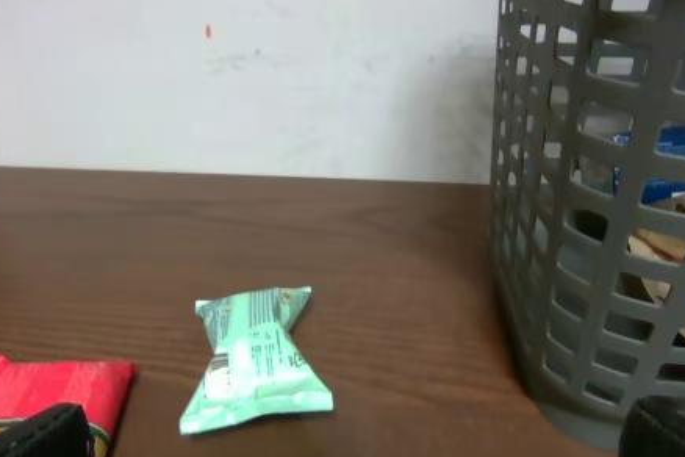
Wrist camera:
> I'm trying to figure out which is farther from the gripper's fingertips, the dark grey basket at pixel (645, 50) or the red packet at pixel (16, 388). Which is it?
the red packet
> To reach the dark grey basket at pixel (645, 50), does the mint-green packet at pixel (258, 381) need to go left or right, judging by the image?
right
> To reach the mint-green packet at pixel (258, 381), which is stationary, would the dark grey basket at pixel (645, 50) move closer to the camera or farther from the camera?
farther
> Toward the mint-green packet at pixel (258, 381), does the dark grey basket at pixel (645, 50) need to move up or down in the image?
down
